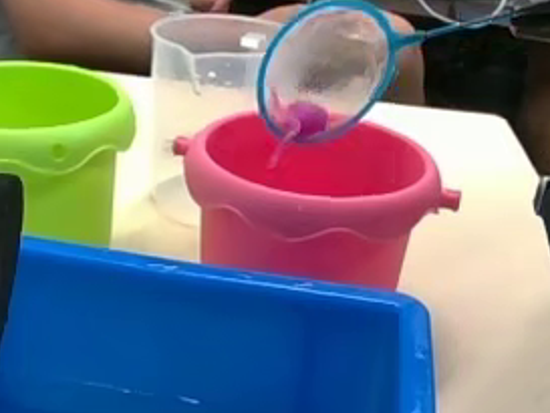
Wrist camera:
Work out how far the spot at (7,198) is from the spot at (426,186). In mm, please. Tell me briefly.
The distance from the spot at (7,198) to the spot at (426,186) is 277 mm.

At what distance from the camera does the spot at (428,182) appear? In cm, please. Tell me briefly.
The spot at (428,182) sits 35.7 cm from the camera.

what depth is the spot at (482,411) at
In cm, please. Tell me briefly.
Seen from the camera, the spot at (482,411) lies at a depth of 35.7 cm.

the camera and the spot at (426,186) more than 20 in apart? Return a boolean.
False

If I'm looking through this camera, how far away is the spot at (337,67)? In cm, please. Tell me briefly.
From the viewpoint of this photo, the spot at (337,67) is 37.9 cm away.

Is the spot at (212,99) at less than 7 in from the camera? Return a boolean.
False

